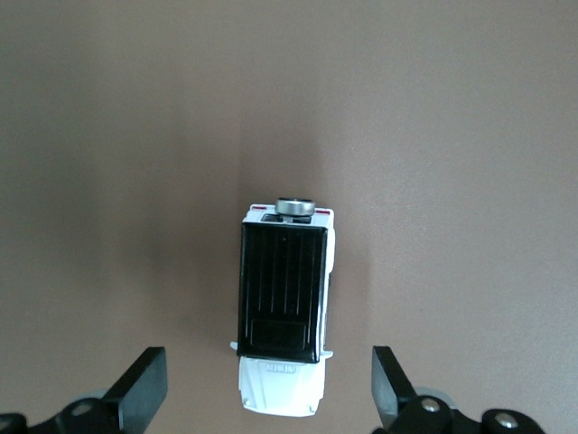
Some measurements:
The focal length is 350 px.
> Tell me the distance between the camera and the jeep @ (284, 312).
The camera's distance to the jeep @ (284, 312) comes out to 17.4 centimetres.
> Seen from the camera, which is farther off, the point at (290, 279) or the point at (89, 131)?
As for the point at (290, 279) and the point at (89, 131), the farther away is the point at (89, 131).
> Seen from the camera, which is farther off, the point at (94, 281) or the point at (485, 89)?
Measured from the camera, the farther of the point at (94, 281) and the point at (485, 89) is the point at (94, 281).
